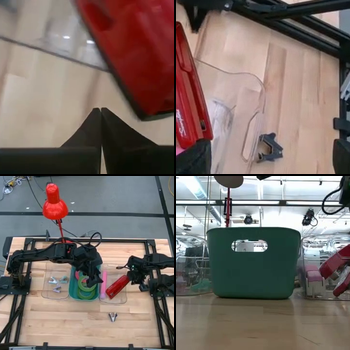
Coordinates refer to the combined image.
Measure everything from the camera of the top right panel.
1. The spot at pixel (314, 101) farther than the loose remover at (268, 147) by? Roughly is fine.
Along the optical axis, the spot at pixel (314, 101) is offset behind the loose remover at (268, 147) by 97 mm.
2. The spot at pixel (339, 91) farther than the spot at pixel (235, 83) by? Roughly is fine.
Along the optical axis, the spot at pixel (339, 91) is offset behind the spot at pixel (235, 83) by 120 mm.
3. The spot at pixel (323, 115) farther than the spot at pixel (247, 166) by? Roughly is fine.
Along the optical axis, the spot at pixel (323, 115) is offset behind the spot at pixel (247, 166) by 125 mm.
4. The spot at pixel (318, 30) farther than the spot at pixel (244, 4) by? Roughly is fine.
Along the optical axis, the spot at pixel (318, 30) is offset behind the spot at pixel (244, 4) by 91 mm.
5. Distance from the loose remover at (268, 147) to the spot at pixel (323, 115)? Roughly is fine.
The spot at pixel (323, 115) and the loose remover at (268, 147) sit about 157 mm from each other.
